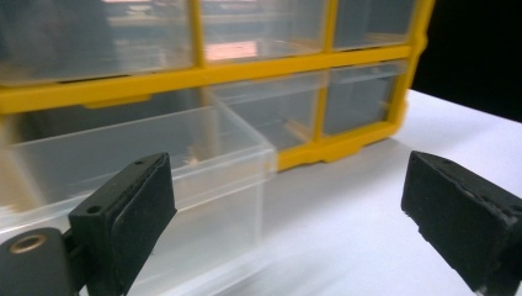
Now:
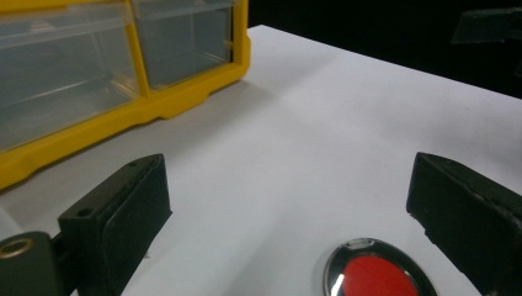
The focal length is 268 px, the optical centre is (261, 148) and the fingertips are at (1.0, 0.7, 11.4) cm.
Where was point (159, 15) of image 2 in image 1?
[347, 80]
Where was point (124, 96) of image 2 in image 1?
[299, 140]
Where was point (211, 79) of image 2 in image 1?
[367, 134]
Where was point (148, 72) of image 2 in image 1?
[325, 122]
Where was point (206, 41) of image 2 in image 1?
[366, 103]
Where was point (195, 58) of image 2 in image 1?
[354, 115]
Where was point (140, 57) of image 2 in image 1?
[322, 111]
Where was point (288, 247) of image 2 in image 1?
out of view
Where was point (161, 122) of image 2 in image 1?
[321, 165]
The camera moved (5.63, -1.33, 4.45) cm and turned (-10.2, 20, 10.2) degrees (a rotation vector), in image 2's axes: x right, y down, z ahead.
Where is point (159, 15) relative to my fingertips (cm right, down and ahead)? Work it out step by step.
Same point in image 1: (347, 80)
Lens distortion: small
Corrected for the turn = (347, 80) rotated by (10.2, -20, -10.2) degrees = (235, 24)
Shift in x = 235 − 159 = 76 px
Pixels from centre = 235 − 261 = -26 px
Depth = (focal length × move right − pixels from centre × move ahead) / shift = (268 × 5.63 − (-26) × 4.45) / 76 = (1508.84 − (-115.7)) / 76 = 1624.54 / 76 = 21.4 cm
Right of the camera = (x − centre x) × depth / focal length = (159 − 261) × 21.4 / 268 = -8.1 cm
Down from the camera = (y − centre y) × depth / focal length = (15 − 148) × 21.4 / 268 = -10.6 cm
Offset = (right, down, depth) − fingertips = (-8.1, -10.6, 21.4) − (1.0, 0.7, 11.4) = (-9.1, -11.3, 10.0) cm
Is that point where the fingertips would close? no
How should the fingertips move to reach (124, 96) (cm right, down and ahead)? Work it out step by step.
Same point in image 1: (299, 140)
Lens distortion: small
Corrected for the turn = (299, 140) rotated by (10.2, -20, -10.2) degrees = (198, 92)
Shift in x = 198 − 124 = 74 px
Pixels from centre = 198 − 261 = -63 px
Depth = (focal length × move right − pixels from centre × move ahead) / shift = (268 × 5.63 − (-63) × 4.45) / 74 = (1508.84 − (-280.35)) / 74 = 1789.19 / 74 = 24.2 cm
Right of the camera = (x − centre x) × depth / focal length = (124 − 261) × 24.2 / 268 = -12.4 cm
Down from the camera = (y − centre y) × depth / focal length = (96 − 148) × 24.2 / 268 = -4.7 cm
Offset = (right, down, depth) − fingertips = (-12.4, -4.7, 24.2) − (1.0, 0.7, 11.4) = (-13.4, -5.4, 12.8) cm
Is that point where the fingertips would close? no
